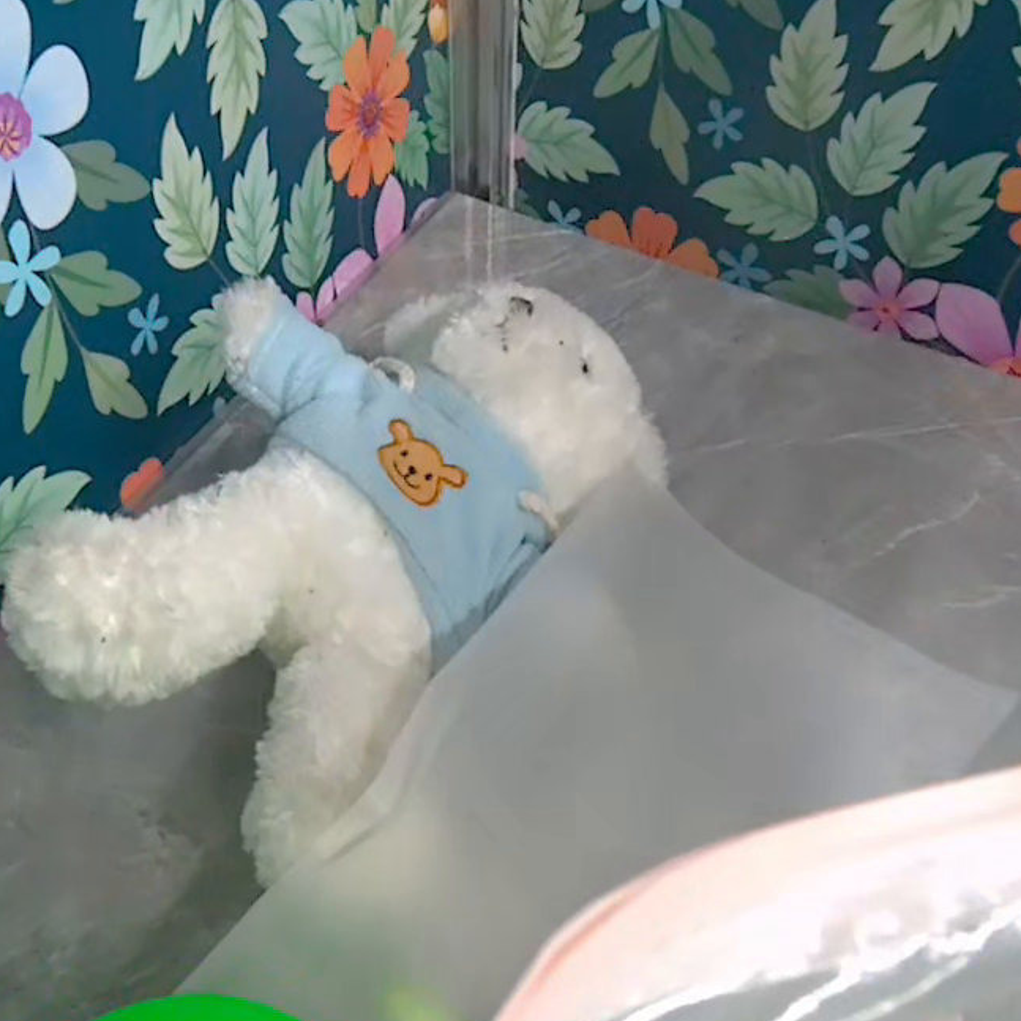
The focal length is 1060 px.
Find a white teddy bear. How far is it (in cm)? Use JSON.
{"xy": [343, 559], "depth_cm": 42.9}
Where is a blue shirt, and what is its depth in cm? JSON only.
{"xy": [417, 447], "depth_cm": 44.5}
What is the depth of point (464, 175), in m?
0.75
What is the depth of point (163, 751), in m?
0.47
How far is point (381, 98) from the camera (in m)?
0.65
